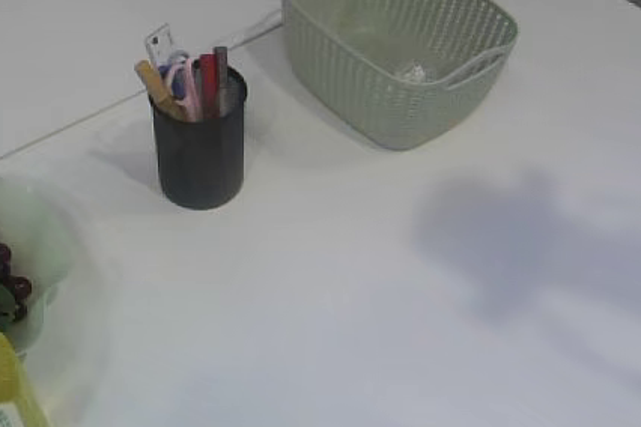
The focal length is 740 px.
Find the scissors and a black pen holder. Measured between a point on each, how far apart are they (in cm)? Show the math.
Scissors: at (181, 74), depth: about 62.0 cm
Black pen holder: at (197, 154), depth: about 62.3 cm
Difference in the image plane: about 6.7 cm
Depth difference = 62.3 - 62.0 = 0.3 cm
Straight-line distance = sqrt(difference in the image plane^2 + depth difference^2) = sqrt(6.7^2 + 0.3^2) = 6.7 cm
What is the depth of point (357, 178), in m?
0.696
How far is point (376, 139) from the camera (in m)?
0.715
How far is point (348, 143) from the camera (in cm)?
72.4
